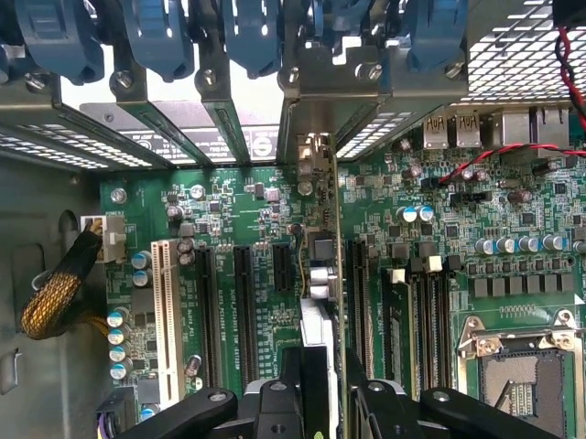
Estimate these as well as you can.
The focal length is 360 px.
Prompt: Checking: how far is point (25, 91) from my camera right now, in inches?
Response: 3.3 in, roughly.

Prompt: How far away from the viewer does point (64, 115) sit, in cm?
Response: 9.3 cm from the camera.

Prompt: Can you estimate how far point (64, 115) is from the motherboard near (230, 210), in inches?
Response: About 4.3 in.

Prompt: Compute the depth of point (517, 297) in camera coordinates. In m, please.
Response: 0.207 m.

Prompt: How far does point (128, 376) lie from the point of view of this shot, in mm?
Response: I'd say 192 mm.

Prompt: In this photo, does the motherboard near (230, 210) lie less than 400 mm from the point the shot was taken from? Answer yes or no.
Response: yes

